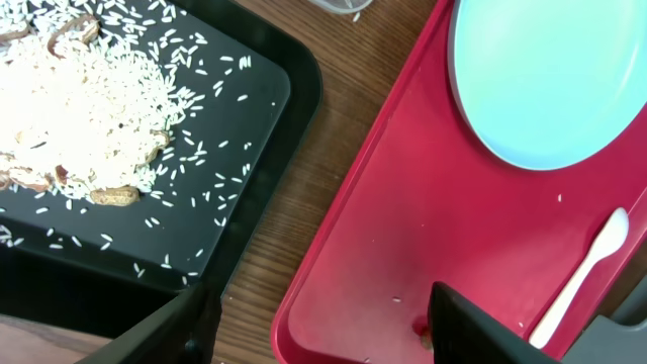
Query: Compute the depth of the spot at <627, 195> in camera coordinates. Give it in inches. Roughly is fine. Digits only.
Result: 12
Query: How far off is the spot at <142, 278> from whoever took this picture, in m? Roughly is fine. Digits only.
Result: 0.21
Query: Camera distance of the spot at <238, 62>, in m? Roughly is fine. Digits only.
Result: 0.19
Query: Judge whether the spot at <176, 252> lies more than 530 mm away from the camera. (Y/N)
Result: N
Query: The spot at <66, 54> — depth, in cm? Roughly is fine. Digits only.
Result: 17
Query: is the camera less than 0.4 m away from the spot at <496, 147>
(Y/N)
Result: Y
